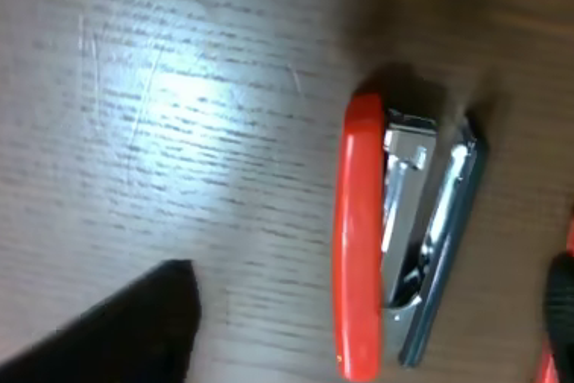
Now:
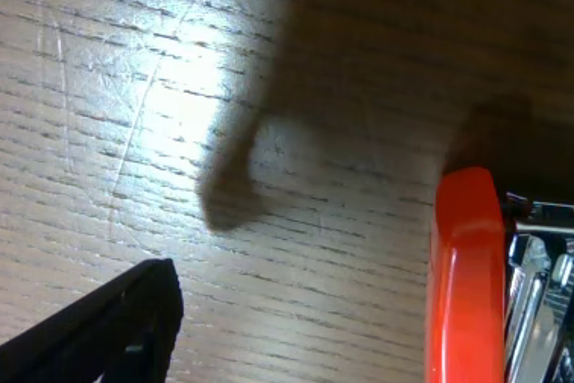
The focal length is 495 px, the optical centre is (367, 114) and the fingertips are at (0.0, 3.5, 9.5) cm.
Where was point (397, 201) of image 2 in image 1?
[321, 138]
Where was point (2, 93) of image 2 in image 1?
[53, 82]
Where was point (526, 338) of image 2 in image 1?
[397, 201]
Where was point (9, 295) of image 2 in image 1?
[54, 232]
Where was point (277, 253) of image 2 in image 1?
[245, 182]
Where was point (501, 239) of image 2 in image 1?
[379, 131]
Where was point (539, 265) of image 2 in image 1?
[405, 152]
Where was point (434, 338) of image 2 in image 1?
[338, 202]
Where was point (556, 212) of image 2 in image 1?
[418, 122]
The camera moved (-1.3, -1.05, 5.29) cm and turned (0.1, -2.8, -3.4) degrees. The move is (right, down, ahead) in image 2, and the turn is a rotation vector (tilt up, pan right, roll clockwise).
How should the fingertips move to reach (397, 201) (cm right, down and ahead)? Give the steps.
Match in image 1: (321, 138)
Lens distortion: small
With the camera's turn undone = (321, 138) rotated by (-0.1, 2.8, 3.4) degrees = (344, 137)
Parallax in y = 137 - 201 = -64 px
Pixels from centre = 137 - 114 = 23 px
Depth = (focal length * move down - pixels from centre * move ahead) / parallax = (495 * (-1.05) - 23 * 5.29) / (-64) = (-519.75 - 121.67) / (-64) = -641.42 / (-64) = 10.0 cm
Right of the camera = (x - centre x) * depth / focal length = (397 - 367) * 10.0 / 495 = 0.6 cm
Down from the camera = (y - centre y) * depth / focal length = (201 - 114) * 10.0 / 495 = 1.8 cm
From the fingertips = (right, down, depth) - fingertips = (0.6, 1.8, 10.0) - (0.0, 3.5, 9.5) = (0.6, -1.7, 0.5) cm
Between the fingers? maybe
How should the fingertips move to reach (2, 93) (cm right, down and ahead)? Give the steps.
Match in image 1: (53, 82)
Lens distortion: small
With the camera's turn undone = (53, 82) rotated by (-0.1, 2.8, 3.4) degrees = (88, 66)
Parallax in x = 88 - 2 = 86 px
Pixels from centre = 88 - 367 = -279 px
Depth = (focal length * move right - pixels from centre * move ahead) / parallax = (495 * (-1.3) - (-279) * 5.29) / 86 = (-643.5 - (-1475.91)) / 86 = 832.41 / 86 = 9.7 cm
Right of the camera = (x - centre x) * depth / focal length = (2 - 367) * 9.7 / 495 = -7.2 cm
Down from the camera = (y - centre y) * depth / focal length = (93 - 114) * 9.7 / 495 = -0.4 cm
From the fingertips = (right, down, depth) - fingertips = (-7.2, -0.4, 9.7) - (0.0, 3.5, 9.5) = (-7.2, -3.9, 0.2) cm
Between the fingers? no
